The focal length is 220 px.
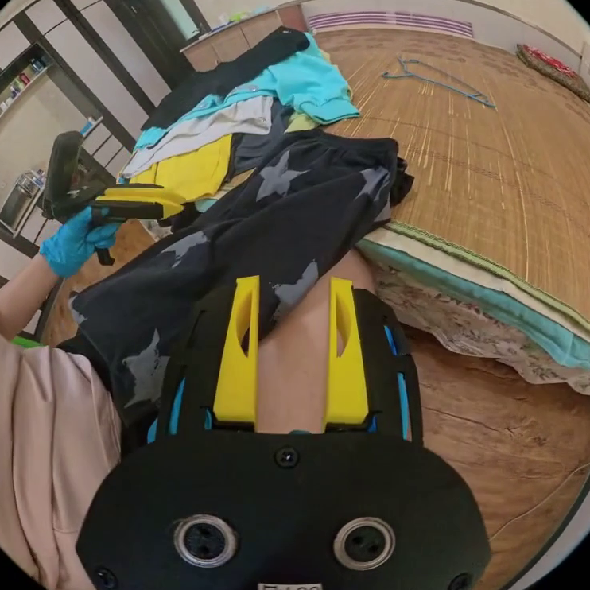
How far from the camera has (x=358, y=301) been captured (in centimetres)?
9.8

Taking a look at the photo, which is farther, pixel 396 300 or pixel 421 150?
pixel 396 300

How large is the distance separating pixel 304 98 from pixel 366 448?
584mm

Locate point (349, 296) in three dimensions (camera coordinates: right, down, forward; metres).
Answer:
(0.025, 0.001, 0.100)

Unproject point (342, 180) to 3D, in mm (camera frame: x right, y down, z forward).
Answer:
(58, -136, 242)

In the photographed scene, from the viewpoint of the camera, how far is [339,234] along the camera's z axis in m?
0.224

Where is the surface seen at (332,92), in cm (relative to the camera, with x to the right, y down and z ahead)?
(9.4, -45.6, 37.4)

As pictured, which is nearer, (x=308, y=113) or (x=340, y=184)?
(x=340, y=184)

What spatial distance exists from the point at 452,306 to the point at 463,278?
77 mm

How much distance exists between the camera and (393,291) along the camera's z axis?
402 mm

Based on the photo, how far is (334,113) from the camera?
36.2 centimetres

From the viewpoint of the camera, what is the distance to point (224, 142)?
387mm

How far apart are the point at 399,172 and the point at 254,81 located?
1.559 feet

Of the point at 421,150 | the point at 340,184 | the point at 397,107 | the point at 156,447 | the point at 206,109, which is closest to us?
the point at 156,447

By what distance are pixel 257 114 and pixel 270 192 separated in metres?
0.297

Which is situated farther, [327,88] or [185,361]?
[327,88]

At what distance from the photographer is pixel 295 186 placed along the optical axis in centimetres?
27.6

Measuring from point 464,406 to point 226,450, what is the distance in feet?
2.819

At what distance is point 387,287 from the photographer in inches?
15.62

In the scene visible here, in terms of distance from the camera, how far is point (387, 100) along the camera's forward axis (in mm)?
376

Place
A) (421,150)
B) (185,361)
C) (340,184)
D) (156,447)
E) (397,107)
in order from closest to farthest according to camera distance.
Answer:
(156,447), (185,361), (340,184), (421,150), (397,107)

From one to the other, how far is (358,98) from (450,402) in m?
0.927

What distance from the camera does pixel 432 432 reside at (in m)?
0.581
